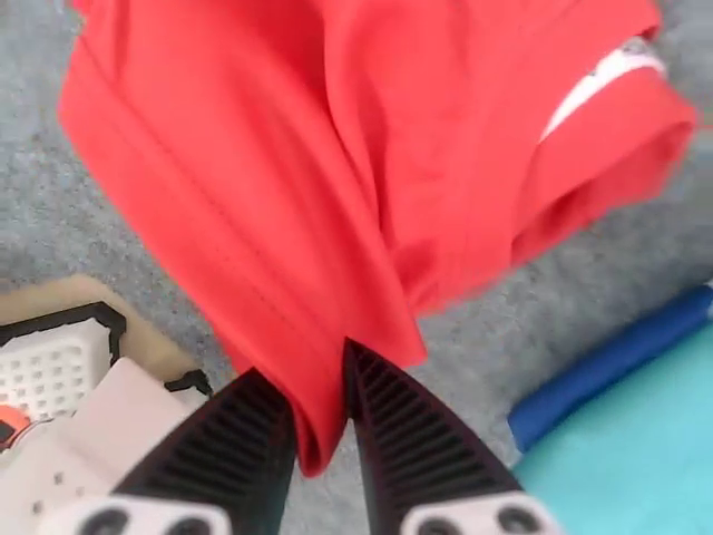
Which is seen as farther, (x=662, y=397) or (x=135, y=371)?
(x=135, y=371)

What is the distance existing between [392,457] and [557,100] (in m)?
0.122

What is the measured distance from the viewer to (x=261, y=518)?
0.083 metres

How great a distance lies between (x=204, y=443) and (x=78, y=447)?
0.139m

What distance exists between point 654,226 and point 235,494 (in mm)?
174

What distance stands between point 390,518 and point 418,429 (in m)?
0.021

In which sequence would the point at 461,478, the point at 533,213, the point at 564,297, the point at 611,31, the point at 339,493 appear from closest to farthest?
the point at 461,478
the point at 611,31
the point at 533,213
the point at 564,297
the point at 339,493

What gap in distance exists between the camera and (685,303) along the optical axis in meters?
0.194

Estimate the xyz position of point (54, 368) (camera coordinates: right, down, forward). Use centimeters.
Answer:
(-14.3, 4.5, 22.8)

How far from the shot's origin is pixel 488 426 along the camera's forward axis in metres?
0.241

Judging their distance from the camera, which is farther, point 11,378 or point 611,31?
point 11,378

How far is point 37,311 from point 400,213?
0.184 metres

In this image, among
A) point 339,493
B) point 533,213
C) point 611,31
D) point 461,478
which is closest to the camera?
point 461,478

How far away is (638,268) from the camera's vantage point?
19.6 cm

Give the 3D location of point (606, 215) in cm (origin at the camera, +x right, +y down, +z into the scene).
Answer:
(8.8, -2.0, 18.8)

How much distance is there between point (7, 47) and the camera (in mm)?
179

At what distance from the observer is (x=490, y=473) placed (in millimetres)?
85

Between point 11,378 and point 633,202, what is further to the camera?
point 11,378

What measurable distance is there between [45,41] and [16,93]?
24mm

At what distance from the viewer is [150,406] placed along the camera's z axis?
0.697 feet

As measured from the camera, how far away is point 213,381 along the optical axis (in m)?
0.239

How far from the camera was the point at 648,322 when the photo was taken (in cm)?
20.2

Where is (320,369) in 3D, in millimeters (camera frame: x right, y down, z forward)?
(-12, 24, 121)
